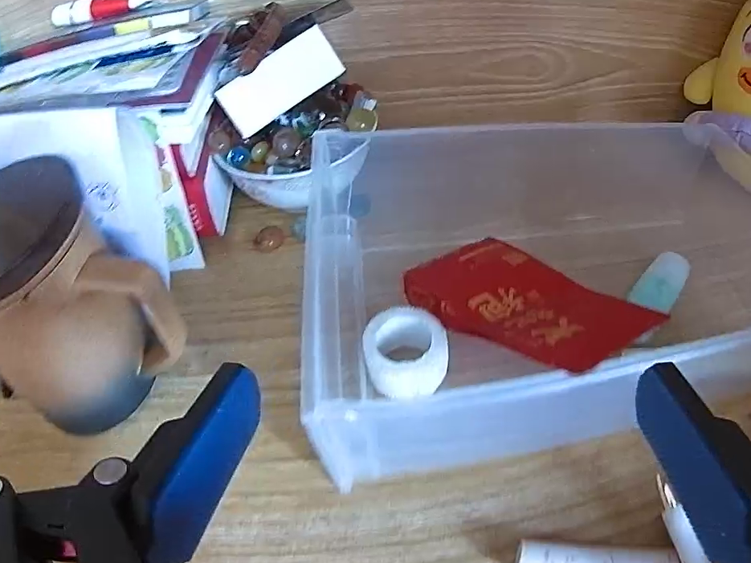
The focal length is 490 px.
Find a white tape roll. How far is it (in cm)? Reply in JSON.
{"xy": [406, 352], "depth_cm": 22.9}
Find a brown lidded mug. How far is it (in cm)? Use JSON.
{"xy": [48, 292], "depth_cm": 14.0}
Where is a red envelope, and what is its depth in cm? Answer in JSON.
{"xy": [530, 304], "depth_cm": 21.2}
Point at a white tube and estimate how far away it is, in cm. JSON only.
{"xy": [598, 561], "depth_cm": 15.6}
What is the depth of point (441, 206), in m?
0.299
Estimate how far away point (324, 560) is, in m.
0.166
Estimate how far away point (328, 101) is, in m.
0.305
